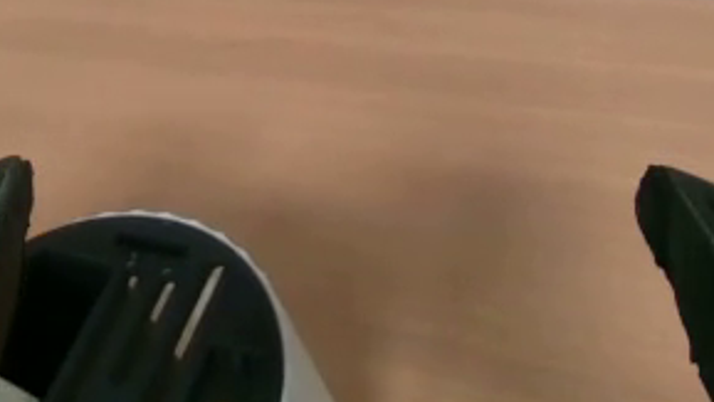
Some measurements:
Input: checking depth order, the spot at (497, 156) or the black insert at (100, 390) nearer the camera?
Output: The black insert at (100, 390).
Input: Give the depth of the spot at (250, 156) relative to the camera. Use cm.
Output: Around 65cm.
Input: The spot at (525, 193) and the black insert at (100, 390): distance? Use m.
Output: Around 0.38m.
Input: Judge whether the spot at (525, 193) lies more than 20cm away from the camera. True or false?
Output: True.
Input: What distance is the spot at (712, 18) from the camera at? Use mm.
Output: Around 636mm.
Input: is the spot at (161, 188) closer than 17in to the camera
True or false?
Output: False.
